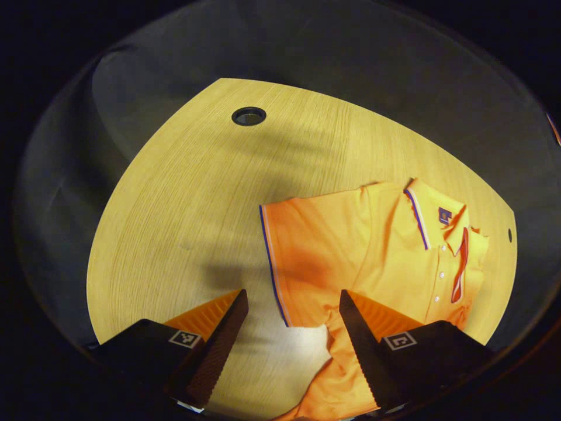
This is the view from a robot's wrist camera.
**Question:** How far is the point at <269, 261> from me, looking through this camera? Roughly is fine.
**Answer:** 20 cm.

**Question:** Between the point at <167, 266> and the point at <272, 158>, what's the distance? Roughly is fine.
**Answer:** 21 cm.

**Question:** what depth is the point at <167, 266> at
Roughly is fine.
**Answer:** 18 cm.

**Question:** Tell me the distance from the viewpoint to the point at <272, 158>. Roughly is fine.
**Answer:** 25 cm.

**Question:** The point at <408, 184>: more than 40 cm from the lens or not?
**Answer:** No.

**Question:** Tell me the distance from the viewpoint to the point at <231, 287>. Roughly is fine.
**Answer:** 18 cm.

